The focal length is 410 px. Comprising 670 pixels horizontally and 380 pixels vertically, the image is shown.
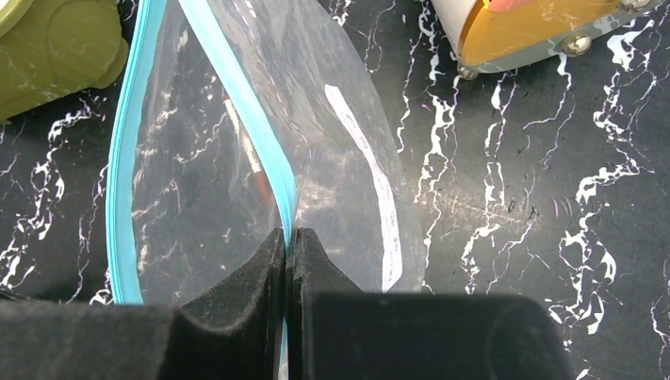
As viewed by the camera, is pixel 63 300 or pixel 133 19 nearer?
pixel 63 300

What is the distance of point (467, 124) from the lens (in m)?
0.433

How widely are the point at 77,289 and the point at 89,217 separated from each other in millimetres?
84

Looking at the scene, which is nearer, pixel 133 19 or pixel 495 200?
pixel 495 200

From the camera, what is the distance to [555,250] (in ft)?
1.335

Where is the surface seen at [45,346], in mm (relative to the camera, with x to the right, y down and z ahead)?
(-23, 12, 31)

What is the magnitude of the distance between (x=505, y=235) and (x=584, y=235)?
0.238 feet

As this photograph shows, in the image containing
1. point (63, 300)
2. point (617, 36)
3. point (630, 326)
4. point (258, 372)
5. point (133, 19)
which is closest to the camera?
point (258, 372)

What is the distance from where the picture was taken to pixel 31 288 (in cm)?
46.4

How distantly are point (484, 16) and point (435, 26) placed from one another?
0.188 m

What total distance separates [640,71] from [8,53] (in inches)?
23.82

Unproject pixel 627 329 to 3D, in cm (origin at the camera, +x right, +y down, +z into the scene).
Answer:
(27.0, 12.9, 39.1)

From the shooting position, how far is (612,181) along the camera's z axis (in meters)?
0.410

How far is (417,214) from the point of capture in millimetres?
426

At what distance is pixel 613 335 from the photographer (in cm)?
39.1

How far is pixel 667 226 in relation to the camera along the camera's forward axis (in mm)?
399

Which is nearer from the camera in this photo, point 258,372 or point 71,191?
point 258,372

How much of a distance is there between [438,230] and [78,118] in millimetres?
447

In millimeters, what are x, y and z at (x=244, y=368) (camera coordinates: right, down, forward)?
(-14, 28, 63)

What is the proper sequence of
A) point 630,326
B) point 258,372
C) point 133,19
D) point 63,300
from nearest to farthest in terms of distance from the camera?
1. point 258,372
2. point 630,326
3. point 63,300
4. point 133,19

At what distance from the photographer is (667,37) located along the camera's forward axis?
422 mm

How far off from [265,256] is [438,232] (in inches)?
13.04

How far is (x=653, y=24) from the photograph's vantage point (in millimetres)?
425
